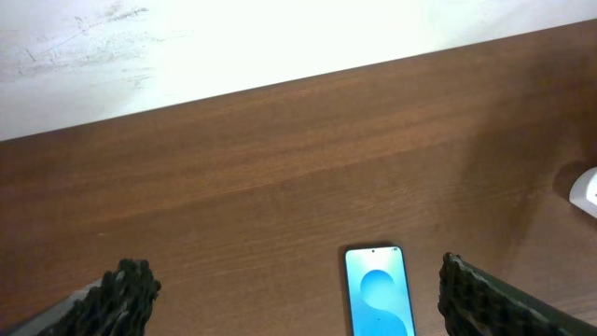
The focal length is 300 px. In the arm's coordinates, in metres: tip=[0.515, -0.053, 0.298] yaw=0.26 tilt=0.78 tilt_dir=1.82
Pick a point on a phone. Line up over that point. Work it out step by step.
Phone: pixel (376, 270)
Where the gripper would land: (293, 270)
Error right in the image ≈ 0.103 m
Error up in the image ≈ 0.002 m
Image right, in the arm's axes = (cos(yaw), sin(yaw)) = (cos(0.26), sin(0.26)) = (0.966, 0.257)
Image up, in the arm's axes = (-sin(yaw), cos(yaw)) = (-0.257, 0.966)
Move = error right × image right + error up × image up = 0.103 × (0.966, 0.257) + 0.002 × (-0.257, 0.966) = (0.099, 0.028) m
New position = tip + move = (0.515, -0.053) + (0.099, 0.028) = (0.614, -0.025) m
Distance to move = √(0.099² + 0.028²) = 0.103 m
Lined up to begin with (within 0.02 m)? 0.103 ≥ 0.02, so no
